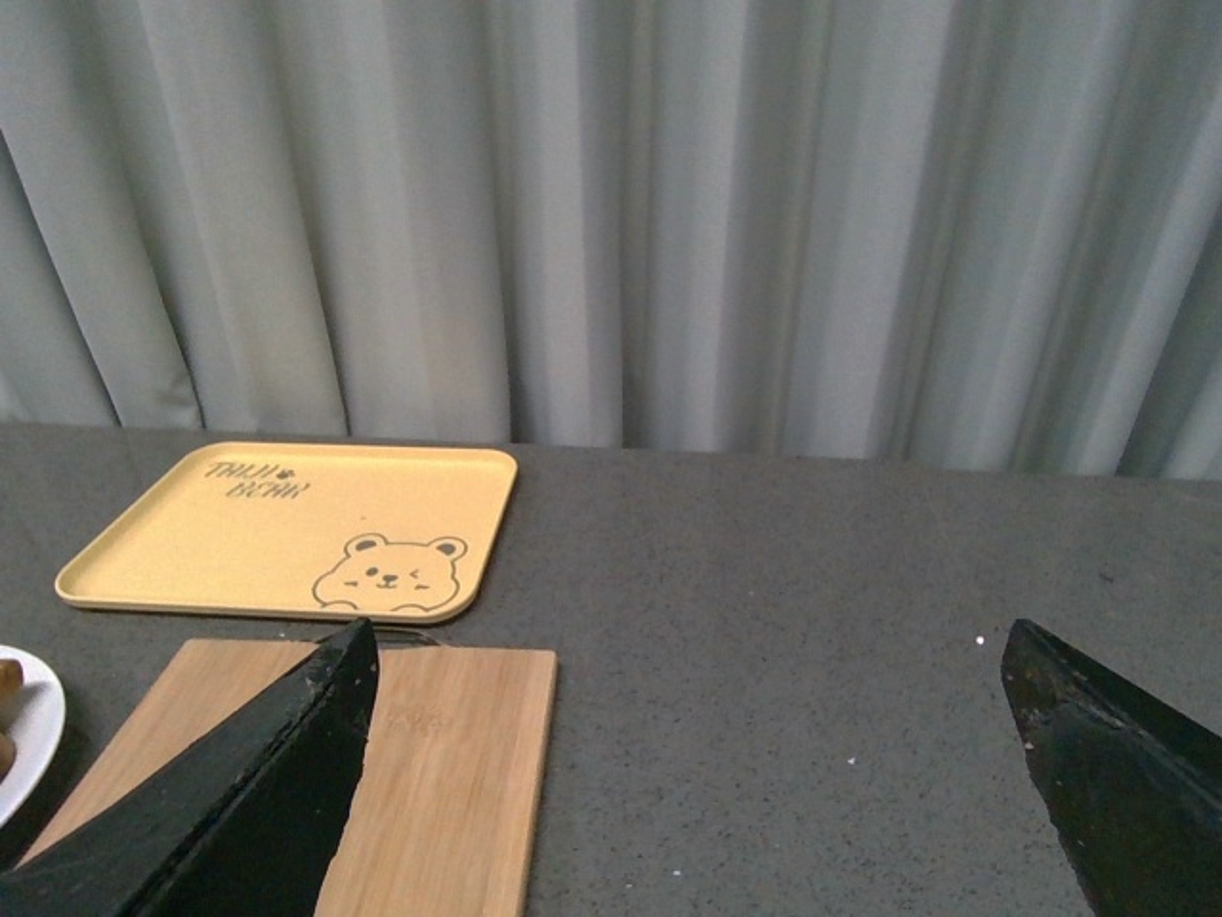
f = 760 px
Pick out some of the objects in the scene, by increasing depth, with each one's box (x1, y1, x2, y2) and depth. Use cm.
1. wooden cutting board: [27, 640, 558, 917], 37.2 cm
2. white plate: [0, 646, 67, 827], 41.8 cm
3. brown food item: [0, 659, 23, 701], 43.7 cm
4. yellow tray: [55, 443, 517, 625], 60.9 cm
5. gray curtain: [0, 0, 1222, 478], 65.0 cm

